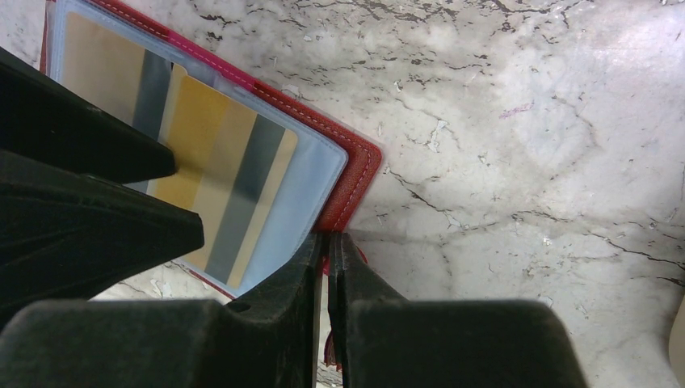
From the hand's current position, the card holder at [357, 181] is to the right.
